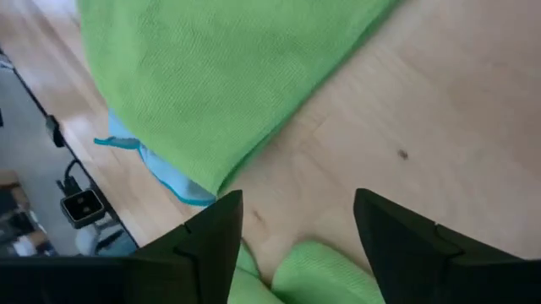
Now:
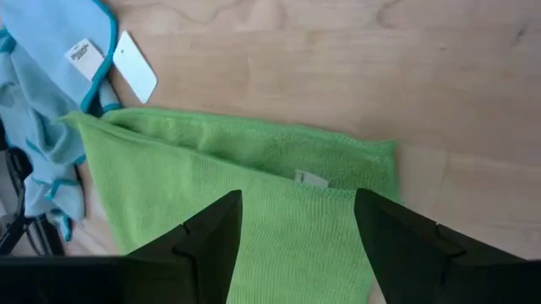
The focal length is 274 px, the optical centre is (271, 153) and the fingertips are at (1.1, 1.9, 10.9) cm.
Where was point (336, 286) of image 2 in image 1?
[288, 67]
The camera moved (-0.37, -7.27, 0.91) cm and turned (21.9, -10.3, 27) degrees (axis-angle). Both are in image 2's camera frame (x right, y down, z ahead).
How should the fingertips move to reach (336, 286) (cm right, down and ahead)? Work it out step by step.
Same point in image 1: (288, 67)
Lens distortion: small
With the camera's turn undone = (288, 67) rotated by (-21.9, 10.3, -27) degrees = (319, 161)
Disparity in y = 161 - 286 = -125 px
Pixels from centre = 161 - 153 = 8 px
Depth = (focal length * move down - pixels from centre * move ahead) / disparity = (274 * (-7.27) - 8 * 0.91) / (-125) = (-1991.98 - 7.28) / (-125) = -1999.26 / (-125) = 16.0 cm
Right of the camera ≈ 3.9 cm
Down from the camera ≈ 7.9 cm
Offset = (right, down, depth) - fingertips = (3.9, 7.9, 16.0) - (1.1, 1.9, 10.9) = (2.8, 6.0, 5.1) cm
Between the fingers? no
